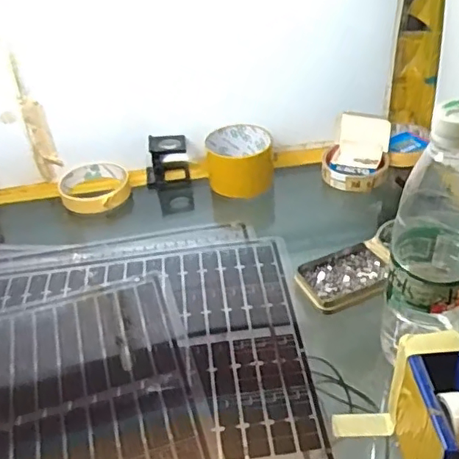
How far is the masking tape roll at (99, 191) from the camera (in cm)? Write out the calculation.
Edges: (58, 188), (131, 188)
True size ≈ 9.0 cm
Size in pixels = 131 - 58 = 73 px
Focal length ≈ 560 px
Distance = focal length × true size / size in pixels = 560 × 9.0 / 73 = 69.0 cm
